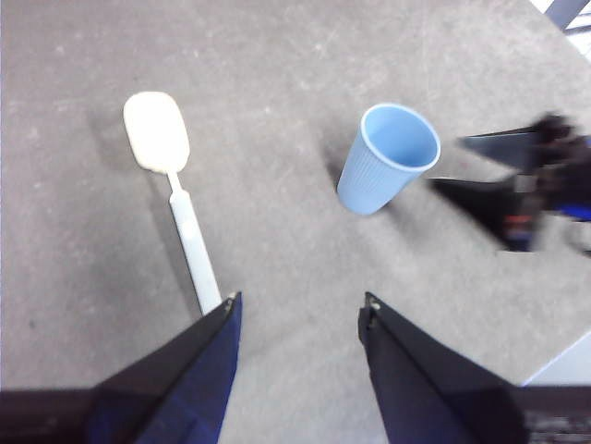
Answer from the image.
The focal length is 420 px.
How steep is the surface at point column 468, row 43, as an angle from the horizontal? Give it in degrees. 0
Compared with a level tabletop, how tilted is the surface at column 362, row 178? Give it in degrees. 80
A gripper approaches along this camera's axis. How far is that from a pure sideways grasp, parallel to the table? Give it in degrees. 56
